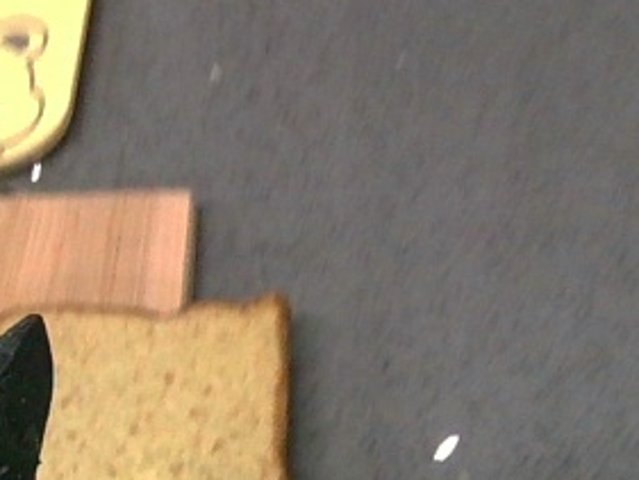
| point (146, 37) camera distance | 17.7 inches |
| point (376, 144) camera distance | 15.9 inches |
| point (389, 187) camera distance | 15.3 inches |
